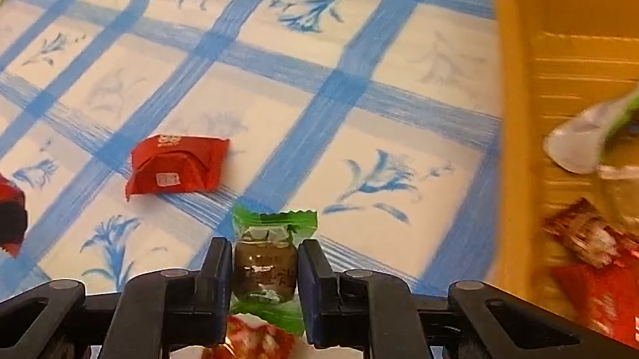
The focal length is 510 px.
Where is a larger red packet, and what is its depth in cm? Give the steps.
Pixel: (165, 164)
Endpoints: (131, 168), (222, 159)
Span in the image = √((222 − 131)² + (168 − 159)²) = 91 px
True span ≈ 5.6 cm
Distance = focal length × true span ÷ span in the image = 510 × 5.6 ÷ 91 = 31.4 cm
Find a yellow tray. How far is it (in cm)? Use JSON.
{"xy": [590, 11], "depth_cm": 27.5}
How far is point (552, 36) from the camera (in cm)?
29.5
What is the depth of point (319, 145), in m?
0.306
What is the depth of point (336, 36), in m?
0.358
